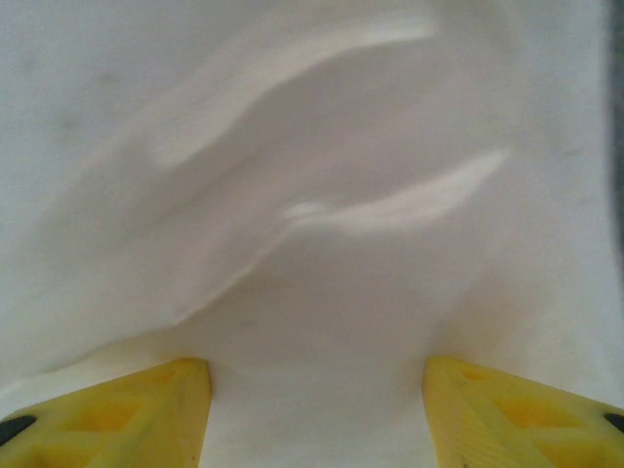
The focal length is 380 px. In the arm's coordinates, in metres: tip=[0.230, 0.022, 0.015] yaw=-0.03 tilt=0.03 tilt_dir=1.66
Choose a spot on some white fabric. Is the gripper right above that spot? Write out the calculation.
White fabric: at (367, 194)
Spot straight below the gripper: (317, 370)
Gap right in the picture ≈ 0.010 m
Gap up in the picture ≈ 0.046 m
Picture right, in the arm's axes = (cos(yaw), sin(yaw)) = (cos(-0.03), sin(-0.03)) = (1.000, -0.030)
Picture up, in the arm's axes = (-sin(yaw), cos(yaw)) = (0.030, 1.000)
Move = gap right × picture right + gap up × picture up = 0.010 × (1.000, -0.030) + 0.046 × (0.030, 1.000) = (0.011, 0.046) m
New position = tip + move = (0.230, 0.022) + (0.011, 0.046) = (0.241, 0.068) m
Distance to move = √(0.011² + 0.046²) = 0.047 m
Lined up (within 0.02 m)? 0.047 ≥ 0.02, so no
